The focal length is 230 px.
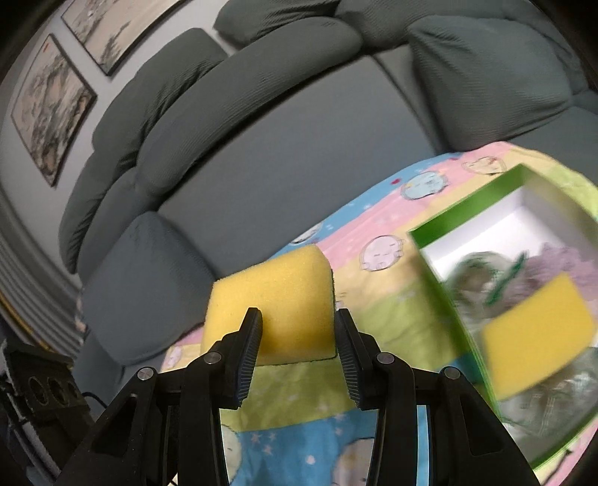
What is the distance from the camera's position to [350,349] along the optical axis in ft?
0.280

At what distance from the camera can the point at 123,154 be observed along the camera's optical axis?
508mm

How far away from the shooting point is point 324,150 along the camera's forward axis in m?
0.512

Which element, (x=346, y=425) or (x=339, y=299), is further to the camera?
(x=339, y=299)

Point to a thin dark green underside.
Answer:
(311, 360)

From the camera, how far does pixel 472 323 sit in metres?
0.143

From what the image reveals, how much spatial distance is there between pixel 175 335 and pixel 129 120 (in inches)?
25.30

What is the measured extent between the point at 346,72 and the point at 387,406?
631mm

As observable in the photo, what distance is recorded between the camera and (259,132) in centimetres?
50.5

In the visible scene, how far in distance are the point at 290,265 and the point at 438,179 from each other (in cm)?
39.9

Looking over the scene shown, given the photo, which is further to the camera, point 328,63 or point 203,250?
point 203,250

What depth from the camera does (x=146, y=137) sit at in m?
0.499

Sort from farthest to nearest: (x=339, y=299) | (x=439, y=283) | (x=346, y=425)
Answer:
(x=339, y=299), (x=346, y=425), (x=439, y=283)

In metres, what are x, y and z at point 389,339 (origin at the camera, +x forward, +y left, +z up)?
(0.243, -0.107, -0.098)

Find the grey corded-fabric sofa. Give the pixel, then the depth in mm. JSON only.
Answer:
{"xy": [243, 149], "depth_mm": 525}

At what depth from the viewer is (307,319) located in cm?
11.6

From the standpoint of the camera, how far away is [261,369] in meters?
0.339

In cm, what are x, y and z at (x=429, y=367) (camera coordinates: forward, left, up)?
(18.9, -13.6, -11.5)

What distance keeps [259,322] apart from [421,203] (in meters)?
0.366
